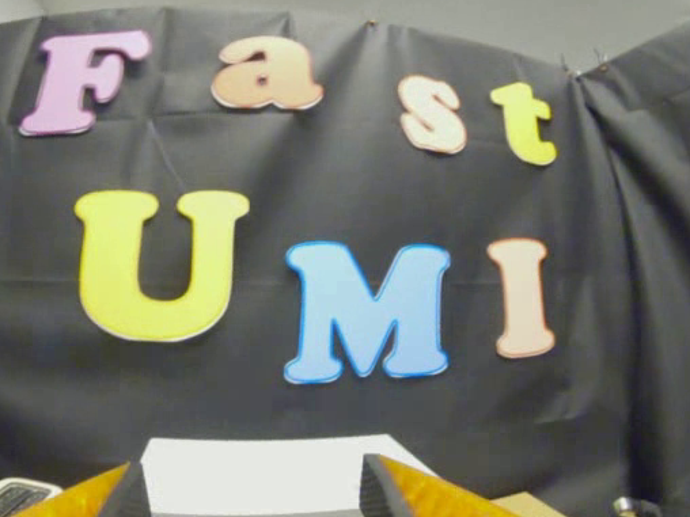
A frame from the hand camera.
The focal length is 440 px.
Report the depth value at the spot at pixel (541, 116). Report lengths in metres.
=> 1.151 m
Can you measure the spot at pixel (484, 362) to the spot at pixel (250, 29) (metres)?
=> 1.086 m
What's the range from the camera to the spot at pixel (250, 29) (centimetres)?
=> 96.5 cm
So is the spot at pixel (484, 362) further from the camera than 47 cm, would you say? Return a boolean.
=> true
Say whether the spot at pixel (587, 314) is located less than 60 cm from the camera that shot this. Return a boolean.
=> false
